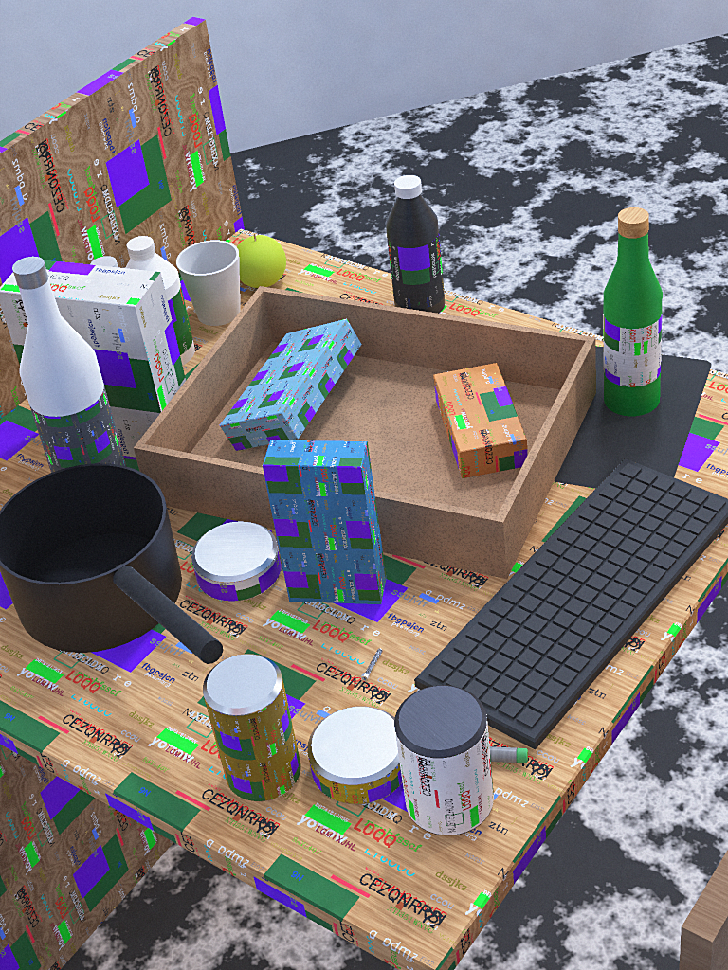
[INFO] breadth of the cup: 0.06 metres
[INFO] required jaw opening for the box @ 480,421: 0.08 metres
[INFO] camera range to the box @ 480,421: 1.60 metres
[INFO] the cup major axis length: 0.10 metres
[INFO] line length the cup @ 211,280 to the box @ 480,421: 0.40 metres
